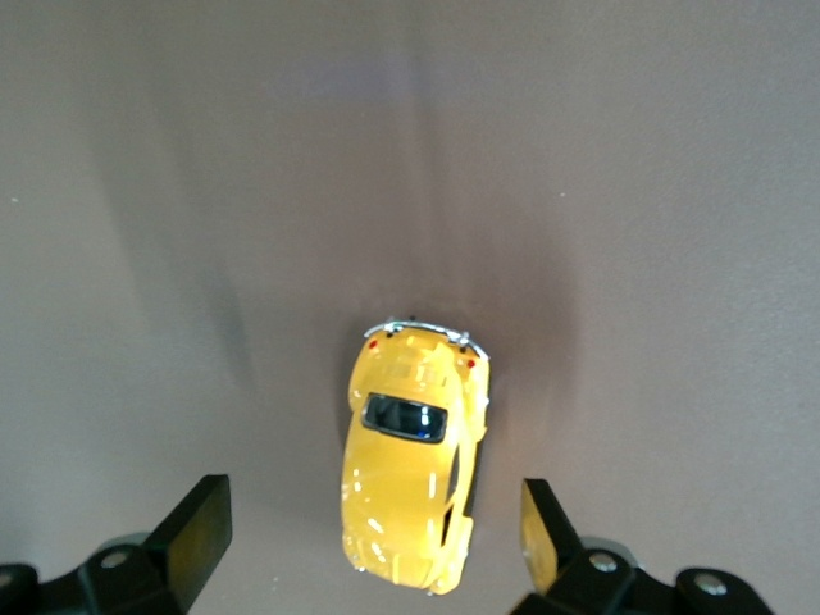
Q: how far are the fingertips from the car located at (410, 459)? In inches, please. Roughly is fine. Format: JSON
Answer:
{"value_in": 1}
